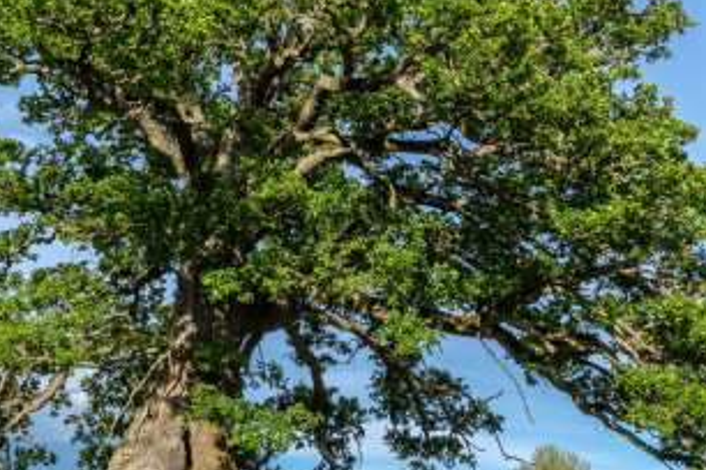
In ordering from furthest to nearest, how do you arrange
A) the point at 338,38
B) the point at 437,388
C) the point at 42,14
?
the point at 437,388 → the point at 338,38 → the point at 42,14

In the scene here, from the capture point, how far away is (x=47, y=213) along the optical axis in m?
17.6

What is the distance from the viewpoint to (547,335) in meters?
17.9

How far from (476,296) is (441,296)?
1767mm

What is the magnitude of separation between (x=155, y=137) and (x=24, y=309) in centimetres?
564

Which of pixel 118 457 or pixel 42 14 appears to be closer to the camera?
pixel 42 14

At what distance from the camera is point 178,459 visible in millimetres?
18076

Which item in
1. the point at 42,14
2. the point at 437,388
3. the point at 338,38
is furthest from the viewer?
the point at 437,388

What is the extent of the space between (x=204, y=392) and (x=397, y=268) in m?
5.19

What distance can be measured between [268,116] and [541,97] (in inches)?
273

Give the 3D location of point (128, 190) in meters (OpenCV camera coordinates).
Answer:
(-4.52, -0.91, 15.94)

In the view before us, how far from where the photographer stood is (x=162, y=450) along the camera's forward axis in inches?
707

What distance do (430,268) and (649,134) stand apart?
478 centimetres

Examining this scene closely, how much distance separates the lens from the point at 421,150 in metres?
19.4

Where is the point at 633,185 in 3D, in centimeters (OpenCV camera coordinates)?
(533, -98, 1554)

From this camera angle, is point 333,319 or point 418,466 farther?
point 418,466

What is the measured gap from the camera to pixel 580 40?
18003mm

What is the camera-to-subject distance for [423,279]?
1534cm

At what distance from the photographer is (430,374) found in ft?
70.0

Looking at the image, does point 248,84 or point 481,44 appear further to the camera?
point 248,84

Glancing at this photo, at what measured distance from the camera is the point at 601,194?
15863 mm

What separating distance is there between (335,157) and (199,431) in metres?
7.16

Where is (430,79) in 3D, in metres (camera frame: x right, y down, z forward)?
(1.52, -3.08, 15.66)
